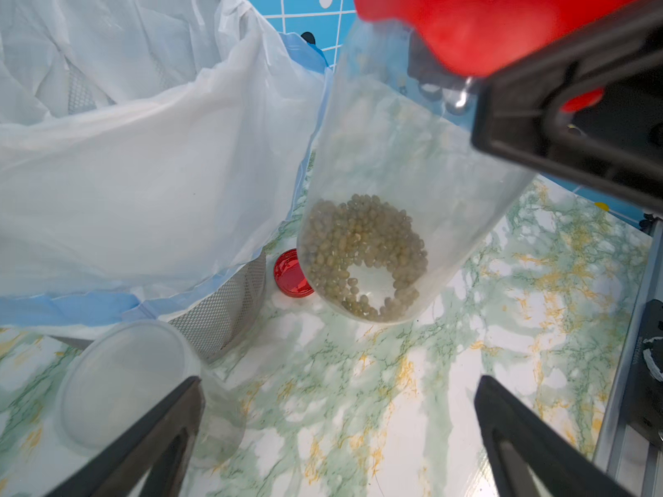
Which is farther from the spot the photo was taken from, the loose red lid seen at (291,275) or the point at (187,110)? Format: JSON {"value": "loose red lid seen at (291,275)"}
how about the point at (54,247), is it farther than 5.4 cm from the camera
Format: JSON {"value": true}
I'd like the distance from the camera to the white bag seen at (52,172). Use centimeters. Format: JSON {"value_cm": 9.1}
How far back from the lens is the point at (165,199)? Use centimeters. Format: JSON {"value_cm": 12.0}
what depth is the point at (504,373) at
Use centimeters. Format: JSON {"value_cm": 33.3}
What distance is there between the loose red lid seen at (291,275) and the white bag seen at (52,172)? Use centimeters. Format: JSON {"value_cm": 28.8}
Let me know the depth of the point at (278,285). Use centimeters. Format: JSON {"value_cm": 36.3}
